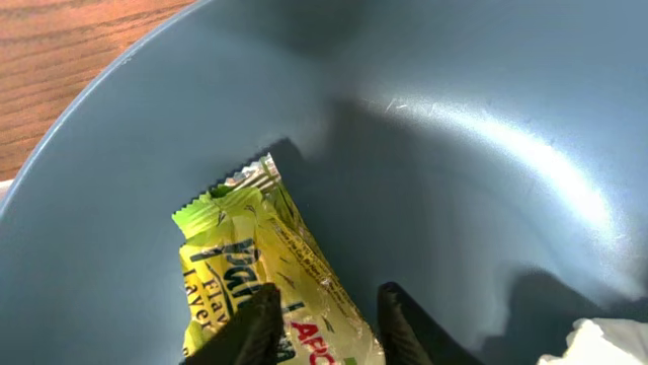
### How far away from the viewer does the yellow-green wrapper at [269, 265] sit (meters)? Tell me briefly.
Approximately 0.090 meters.

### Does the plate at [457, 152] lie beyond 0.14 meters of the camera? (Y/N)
N.

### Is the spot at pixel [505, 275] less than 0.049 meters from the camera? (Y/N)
N.

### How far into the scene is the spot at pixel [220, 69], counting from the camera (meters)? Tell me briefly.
0.086 meters or so.

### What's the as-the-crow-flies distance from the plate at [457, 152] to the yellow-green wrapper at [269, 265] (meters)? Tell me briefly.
Best guess: 0.067 meters.

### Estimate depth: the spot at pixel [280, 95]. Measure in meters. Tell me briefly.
That's 0.096 meters.

